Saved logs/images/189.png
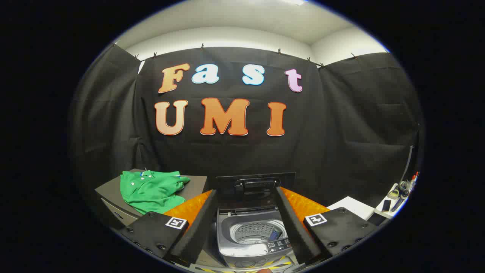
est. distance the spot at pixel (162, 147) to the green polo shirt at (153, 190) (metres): 0.85
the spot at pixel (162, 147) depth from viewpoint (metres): 0.93
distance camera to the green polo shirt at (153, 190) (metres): 0.25
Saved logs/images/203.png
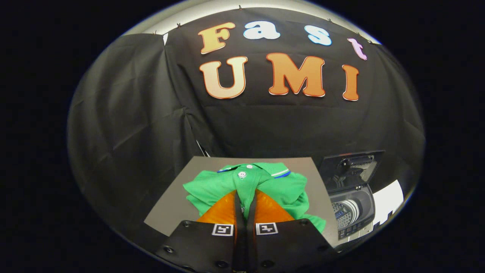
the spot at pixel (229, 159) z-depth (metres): 0.40
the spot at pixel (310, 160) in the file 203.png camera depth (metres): 0.35
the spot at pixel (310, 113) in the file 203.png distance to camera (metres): 0.75
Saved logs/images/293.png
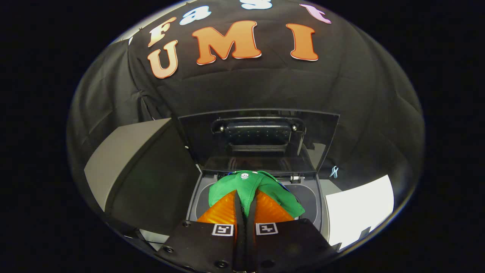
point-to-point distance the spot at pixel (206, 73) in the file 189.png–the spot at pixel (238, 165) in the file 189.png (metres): 0.96
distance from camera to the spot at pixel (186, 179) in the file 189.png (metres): 0.41
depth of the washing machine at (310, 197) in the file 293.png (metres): 0.29
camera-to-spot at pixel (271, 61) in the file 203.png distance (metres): 0.60
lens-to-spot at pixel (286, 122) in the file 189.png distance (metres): 1.03
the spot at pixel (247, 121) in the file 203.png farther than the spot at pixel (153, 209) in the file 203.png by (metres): 0.69
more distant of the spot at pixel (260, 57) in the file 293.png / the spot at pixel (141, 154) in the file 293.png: spot at pixel (260, 57) in the file 293.png
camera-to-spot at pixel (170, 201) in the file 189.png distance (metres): 0.25
